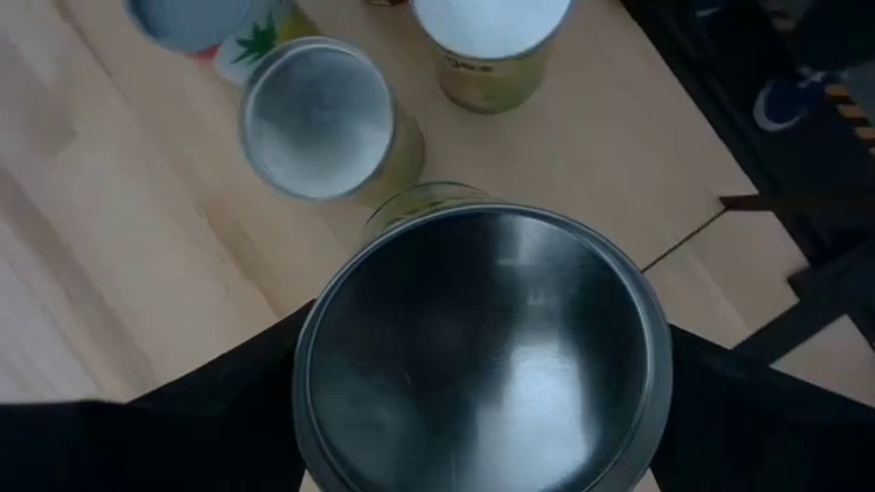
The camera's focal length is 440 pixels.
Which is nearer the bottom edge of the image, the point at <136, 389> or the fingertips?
the point at <136, 389>
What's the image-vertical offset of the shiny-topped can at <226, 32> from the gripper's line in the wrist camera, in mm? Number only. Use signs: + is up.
+81
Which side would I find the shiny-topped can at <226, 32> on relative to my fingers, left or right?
left
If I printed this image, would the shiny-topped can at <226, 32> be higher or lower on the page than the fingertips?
higher
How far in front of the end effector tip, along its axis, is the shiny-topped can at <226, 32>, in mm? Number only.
130
